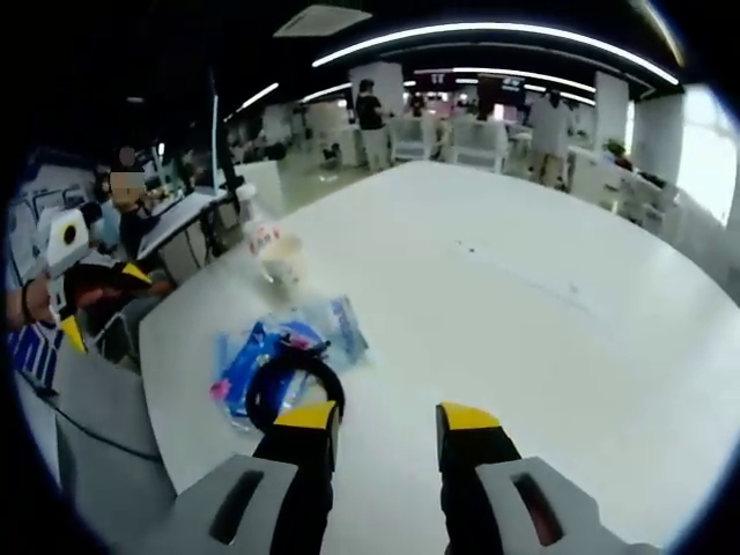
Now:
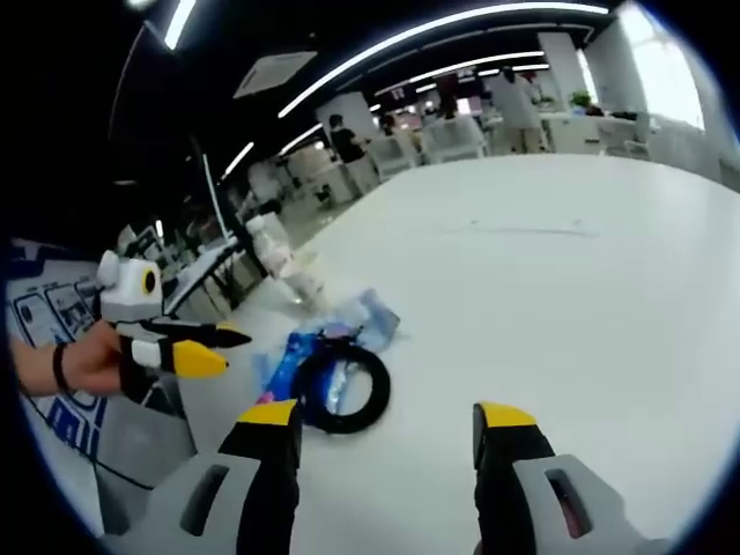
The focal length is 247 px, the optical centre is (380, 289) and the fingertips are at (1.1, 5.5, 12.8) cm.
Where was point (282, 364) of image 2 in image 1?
[243, 352]
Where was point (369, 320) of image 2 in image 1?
[337, 334]
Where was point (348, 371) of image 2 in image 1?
[306, 383]
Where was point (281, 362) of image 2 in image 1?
[242, 349]
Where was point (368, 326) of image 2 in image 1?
[334, 342]
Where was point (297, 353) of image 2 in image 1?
[260, 346]
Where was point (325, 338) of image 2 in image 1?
[290, 344]
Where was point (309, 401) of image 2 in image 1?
[263, 403]
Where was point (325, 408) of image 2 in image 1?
[277, 414]
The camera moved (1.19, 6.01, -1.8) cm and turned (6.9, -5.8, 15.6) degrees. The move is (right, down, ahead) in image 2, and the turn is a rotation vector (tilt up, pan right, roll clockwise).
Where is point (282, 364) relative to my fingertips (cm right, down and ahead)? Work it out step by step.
Match in image 1: (243, 352)
Lens distortion: too large to triangulate
Depth ≈ 30.4 cm
Right of the camera ≈ -13.2 cm
Down from the camera ≈ 10.2 cm
From the fingertips = (right, down, depth) − fingertips = (-13.2, 10.2, 30.4) − (1.1, 5.5, 12.8) = (-14.3, 4.7, 17.6) cm
Between the fingers? no
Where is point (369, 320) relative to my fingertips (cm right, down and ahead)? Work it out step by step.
Match in image 1: (337, 334)
Lens distortion: small
Corrected for the turn = (337, 334) rotated by (-6.9, 5.8, -15.6) degrees = (379, 371)
Shift in y = 371 − 320 = 51 px
Pixels from centre = 371 − 289 = 82 px
Depth = (focal length × move down − pixels from centre × move ahead) / shift = (247 × 6.01 − 82 × (-1.8)) / 51 = (1484.47 − (-147.6)) / 51 = 1632.07 / 51 = 32.0 cm
Right of the camera = (x − centre x) × depth / focal length = (369 − 380) × 32.0 / 247 = -1.4 cm
Down from the camera = (y − centre y) × depth / focal length = (320 − 289) × 32.0 / 247 = 4.0 cm
From the fingertips = (right, down, depth) − fingertips = (-1.4, 4.0, 32.0) − (1.1, 5.5, 12.8) = (-2.5, -1.5, 19.2) cm
Between the fingers? no
